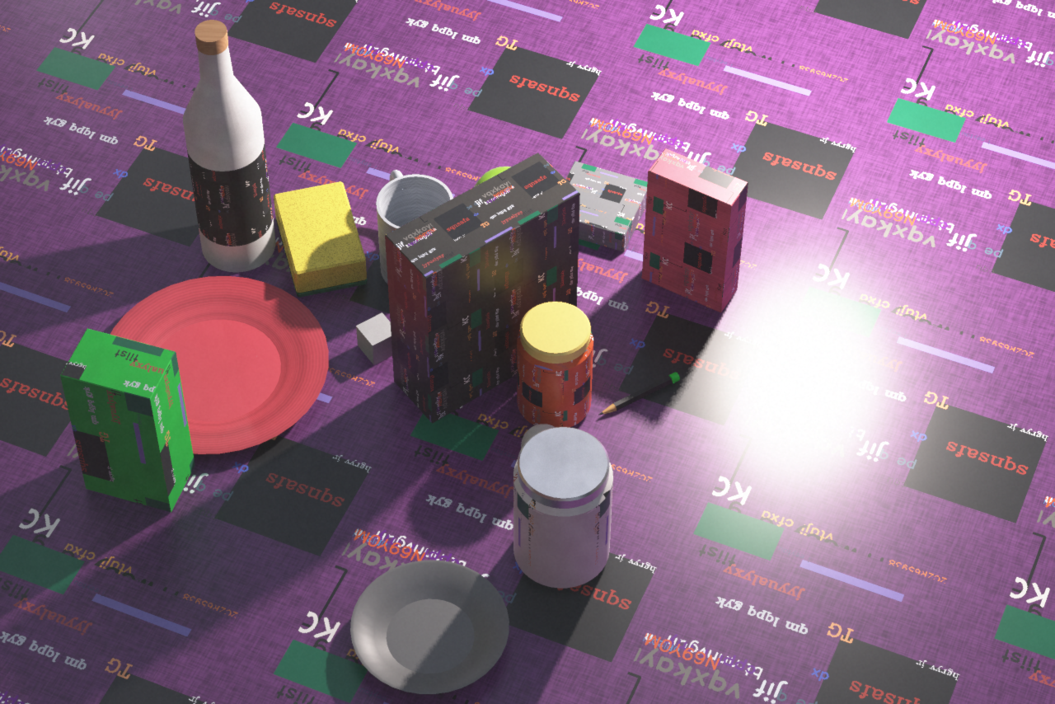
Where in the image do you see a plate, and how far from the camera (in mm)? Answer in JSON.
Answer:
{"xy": [429, 626], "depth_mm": 2282}

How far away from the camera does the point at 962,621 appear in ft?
7.517

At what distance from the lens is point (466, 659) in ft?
7.407

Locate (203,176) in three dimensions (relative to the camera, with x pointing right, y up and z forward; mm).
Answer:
(-316, 172, 2451)

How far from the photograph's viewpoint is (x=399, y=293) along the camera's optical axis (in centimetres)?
233.8

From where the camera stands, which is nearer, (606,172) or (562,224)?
(562,224)

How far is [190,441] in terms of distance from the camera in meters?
2.370

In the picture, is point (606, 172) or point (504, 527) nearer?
point (504, 527)

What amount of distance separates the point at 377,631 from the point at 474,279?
335mm

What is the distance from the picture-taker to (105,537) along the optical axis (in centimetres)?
234.8

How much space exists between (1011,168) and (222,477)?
900 millimetres

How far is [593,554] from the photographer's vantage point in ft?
7.483

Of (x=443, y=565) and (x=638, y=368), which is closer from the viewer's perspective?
(x=443, y=565)

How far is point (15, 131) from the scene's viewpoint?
2.680 metres

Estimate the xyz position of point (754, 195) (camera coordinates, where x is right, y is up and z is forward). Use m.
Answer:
(0.238, 0.163, 2.624)

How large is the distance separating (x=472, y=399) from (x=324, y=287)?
20.5cm

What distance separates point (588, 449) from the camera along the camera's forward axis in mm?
2240

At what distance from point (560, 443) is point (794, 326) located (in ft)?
1.229
